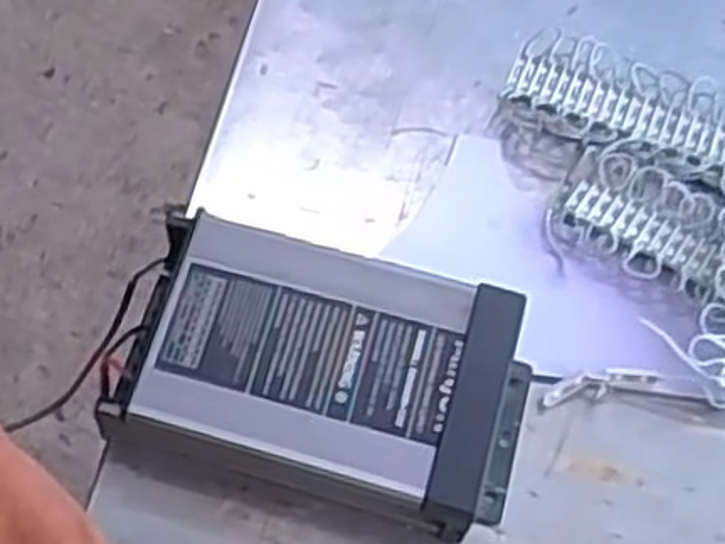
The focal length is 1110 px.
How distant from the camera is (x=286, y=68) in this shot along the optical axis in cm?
64.1

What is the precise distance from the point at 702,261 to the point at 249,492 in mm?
260

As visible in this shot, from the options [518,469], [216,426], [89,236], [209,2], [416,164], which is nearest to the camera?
[216,426]

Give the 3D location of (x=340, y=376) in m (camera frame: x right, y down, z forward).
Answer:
(-0.010, 0.047, 0.502)

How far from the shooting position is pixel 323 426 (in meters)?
0.488

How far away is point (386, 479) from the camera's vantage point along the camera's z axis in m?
0.482

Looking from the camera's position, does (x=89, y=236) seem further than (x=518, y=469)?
Yes

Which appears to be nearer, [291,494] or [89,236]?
[291,494]

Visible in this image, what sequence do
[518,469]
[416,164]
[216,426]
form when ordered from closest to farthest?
1. [216,426]
2. [518,469]
3. [416,164]

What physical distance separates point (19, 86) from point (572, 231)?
1116 mm

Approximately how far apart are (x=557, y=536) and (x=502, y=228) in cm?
16.5

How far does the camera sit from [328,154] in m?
0.618

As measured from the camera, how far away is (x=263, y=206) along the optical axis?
1.965ft

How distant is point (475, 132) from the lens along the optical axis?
0.625 meters

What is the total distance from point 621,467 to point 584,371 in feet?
0.163

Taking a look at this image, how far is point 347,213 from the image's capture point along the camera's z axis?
0.601m

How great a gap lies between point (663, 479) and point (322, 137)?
25.4 cm

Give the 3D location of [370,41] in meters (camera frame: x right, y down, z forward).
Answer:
(0.004, -0.135, 0.653)

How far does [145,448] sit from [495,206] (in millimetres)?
227

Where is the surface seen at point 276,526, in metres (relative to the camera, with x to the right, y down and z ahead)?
(-0.040, 0.119, 0.519)

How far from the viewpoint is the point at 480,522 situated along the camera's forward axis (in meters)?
0.524

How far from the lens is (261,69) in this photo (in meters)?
0.641

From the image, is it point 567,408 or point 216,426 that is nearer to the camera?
point 216,426
